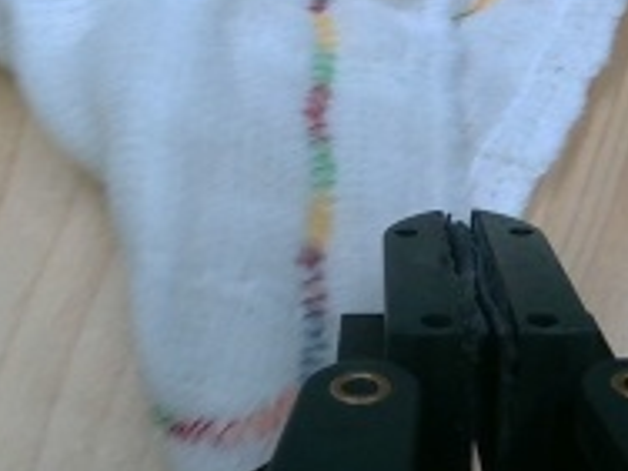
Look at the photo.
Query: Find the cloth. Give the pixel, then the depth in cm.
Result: x=238, y=111, 13.4 cm
